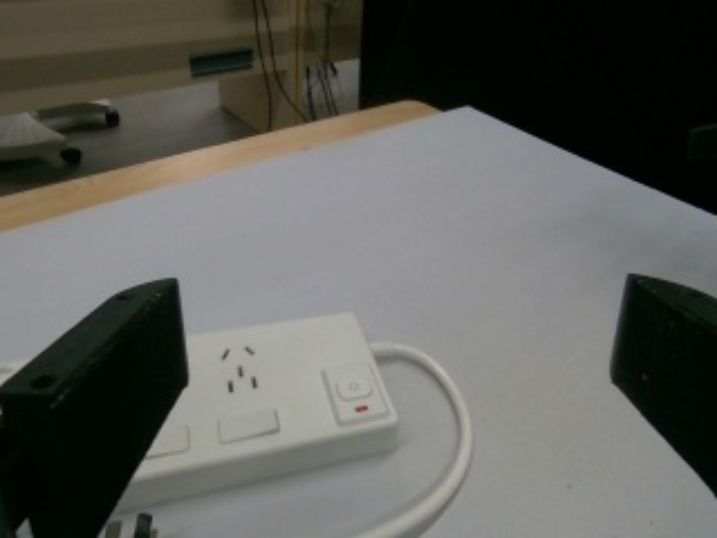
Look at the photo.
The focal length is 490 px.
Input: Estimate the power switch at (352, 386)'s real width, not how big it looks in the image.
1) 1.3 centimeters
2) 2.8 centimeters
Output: 2)
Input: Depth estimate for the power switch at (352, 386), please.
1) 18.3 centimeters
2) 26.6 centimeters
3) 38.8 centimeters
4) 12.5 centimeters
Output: 2)
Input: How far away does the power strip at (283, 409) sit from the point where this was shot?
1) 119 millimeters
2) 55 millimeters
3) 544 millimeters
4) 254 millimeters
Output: 4)
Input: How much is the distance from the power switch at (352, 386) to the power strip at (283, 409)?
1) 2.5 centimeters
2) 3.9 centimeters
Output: 2)
